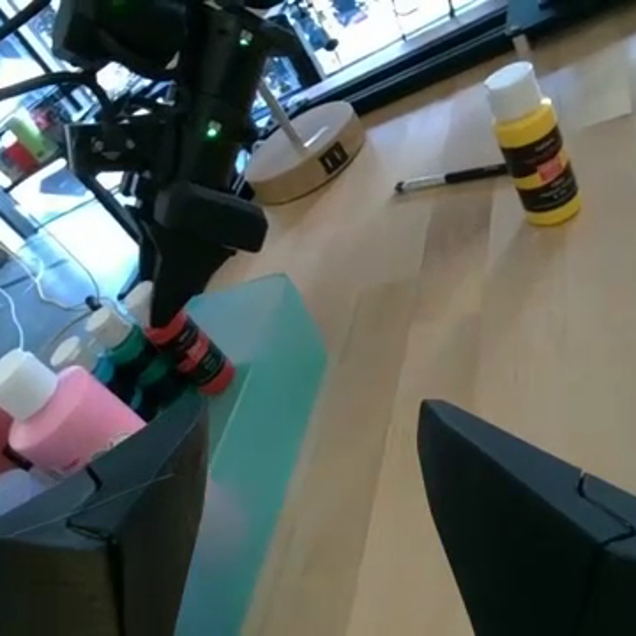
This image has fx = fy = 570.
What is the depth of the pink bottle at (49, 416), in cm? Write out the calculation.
Real size ≈ 4.7 cm
Endpoints: (18, 453), (87, 374)
Apparent size = √((87 - 18)² + (453 - 374)²) = 105 px
Distance = focal length × real size / apparent size = 570 × 4.7 / 105 = 25.5 cm
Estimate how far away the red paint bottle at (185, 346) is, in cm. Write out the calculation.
Real size ≈ 10.3 cm
Endpoints: (133, 290), (225, 388)
Apparent size = √((225 - 133)² + (388 - 290)²) = 134 px
Distance = focal length × real size / apparent size = 570 × 10.3 / 134 = 43.8 cm
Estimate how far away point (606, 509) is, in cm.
6.5
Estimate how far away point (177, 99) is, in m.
0.358
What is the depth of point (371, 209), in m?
0.507
